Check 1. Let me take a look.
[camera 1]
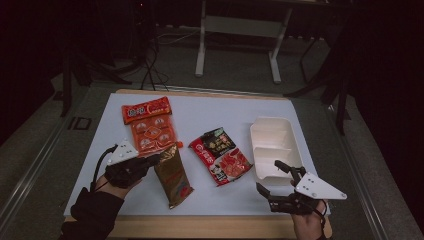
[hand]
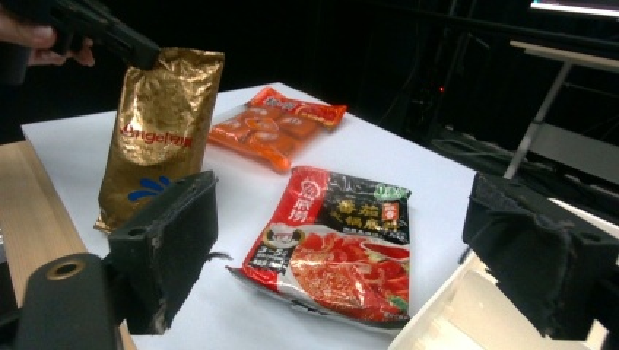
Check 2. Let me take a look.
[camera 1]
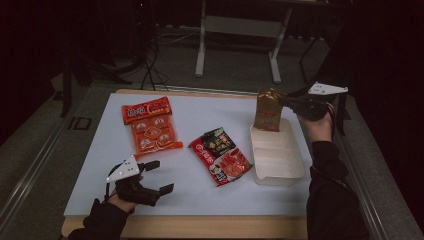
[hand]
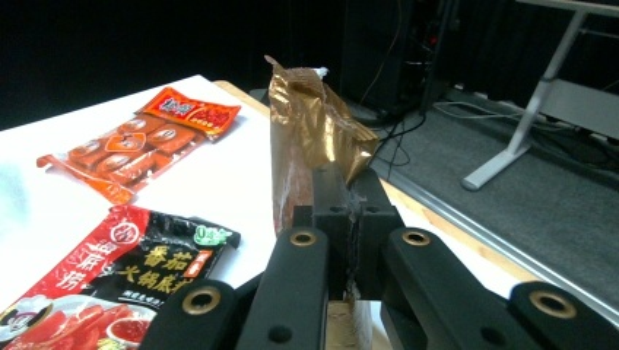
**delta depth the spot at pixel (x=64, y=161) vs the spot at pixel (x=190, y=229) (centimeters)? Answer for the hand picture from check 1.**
That's about 33.2 centimetres.

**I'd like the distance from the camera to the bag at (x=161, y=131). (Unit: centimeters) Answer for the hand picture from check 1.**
Estimated at 29.2 centimetres.

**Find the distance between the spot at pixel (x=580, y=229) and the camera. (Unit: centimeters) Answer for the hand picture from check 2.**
It's roughly 117.3 centimetres from the lens.

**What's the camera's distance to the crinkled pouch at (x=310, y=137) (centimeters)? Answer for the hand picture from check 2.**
About 11.0 centimetres from the camera.

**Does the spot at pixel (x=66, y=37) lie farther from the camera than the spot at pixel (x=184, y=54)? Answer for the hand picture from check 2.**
no

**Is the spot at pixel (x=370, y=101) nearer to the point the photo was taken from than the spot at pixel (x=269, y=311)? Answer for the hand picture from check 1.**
no

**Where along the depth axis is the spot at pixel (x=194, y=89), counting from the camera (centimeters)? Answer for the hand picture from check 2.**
Looks like 64.4 centimetres.

